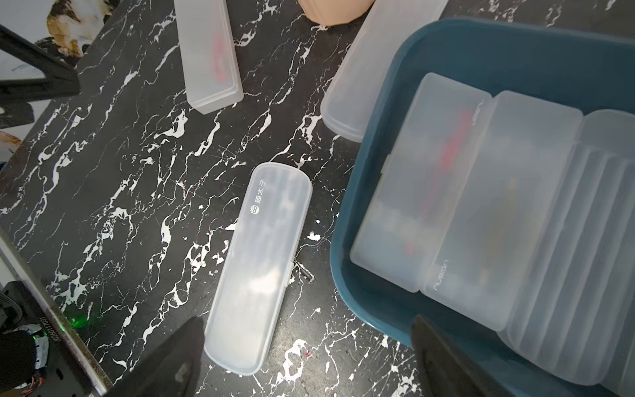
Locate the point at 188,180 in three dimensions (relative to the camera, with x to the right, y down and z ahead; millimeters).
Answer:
(-158, -25, 293)

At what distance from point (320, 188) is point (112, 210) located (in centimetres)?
28.8

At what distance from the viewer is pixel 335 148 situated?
0.265 m

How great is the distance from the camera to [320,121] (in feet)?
0.897

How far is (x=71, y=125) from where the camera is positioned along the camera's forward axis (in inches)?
13.51

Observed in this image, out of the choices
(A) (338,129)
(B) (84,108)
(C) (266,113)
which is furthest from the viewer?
(B) (84,108)

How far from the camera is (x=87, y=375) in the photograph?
0.278 meters

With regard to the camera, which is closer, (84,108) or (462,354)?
(462,354)

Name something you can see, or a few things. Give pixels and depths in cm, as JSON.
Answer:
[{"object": "blue storage box", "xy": [341, 247], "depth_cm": 17.7}]

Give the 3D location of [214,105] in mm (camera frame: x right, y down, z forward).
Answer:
(-122, -116, 290)

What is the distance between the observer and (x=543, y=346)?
0.178 metres

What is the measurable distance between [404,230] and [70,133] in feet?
1.606

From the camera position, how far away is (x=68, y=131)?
343 mm

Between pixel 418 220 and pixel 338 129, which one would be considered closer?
pixel 418 220

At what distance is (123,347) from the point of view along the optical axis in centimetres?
27.5

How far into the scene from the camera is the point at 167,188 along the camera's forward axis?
0.296 meters

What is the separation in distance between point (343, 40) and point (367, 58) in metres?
0.051

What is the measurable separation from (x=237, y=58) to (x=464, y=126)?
289mm
